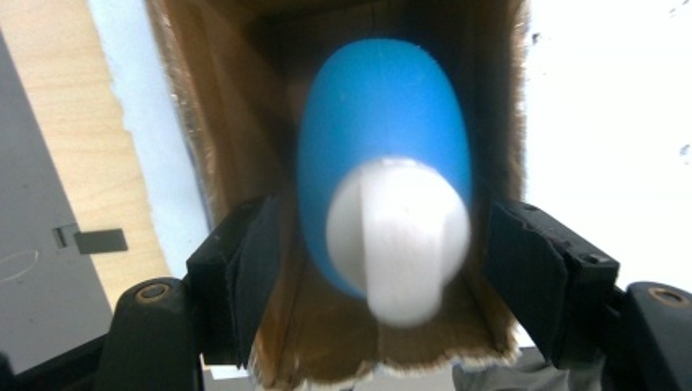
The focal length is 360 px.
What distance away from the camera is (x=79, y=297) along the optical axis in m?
1.066

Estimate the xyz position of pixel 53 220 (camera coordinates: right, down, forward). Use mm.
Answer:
(-831, 71, 995)

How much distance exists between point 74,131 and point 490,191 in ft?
1.068

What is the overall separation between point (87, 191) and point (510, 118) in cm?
33.6

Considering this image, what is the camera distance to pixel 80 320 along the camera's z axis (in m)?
1.093

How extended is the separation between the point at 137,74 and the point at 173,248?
0.143m

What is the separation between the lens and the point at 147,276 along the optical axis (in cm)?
32.2

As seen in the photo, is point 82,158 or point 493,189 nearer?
point 493,189

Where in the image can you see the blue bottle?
(384, 153)

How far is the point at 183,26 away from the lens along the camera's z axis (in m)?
0.105

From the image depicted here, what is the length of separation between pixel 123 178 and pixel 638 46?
1.324 ft

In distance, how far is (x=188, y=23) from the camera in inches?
4.23

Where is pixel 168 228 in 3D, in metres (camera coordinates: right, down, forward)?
(-0.151, 0.028, 0.300)

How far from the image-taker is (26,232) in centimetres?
100.8

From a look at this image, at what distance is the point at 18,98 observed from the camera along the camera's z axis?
905mm

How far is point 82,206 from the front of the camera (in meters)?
0.306

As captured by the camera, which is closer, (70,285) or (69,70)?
(69,70)

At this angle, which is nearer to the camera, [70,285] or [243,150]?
[243,150]
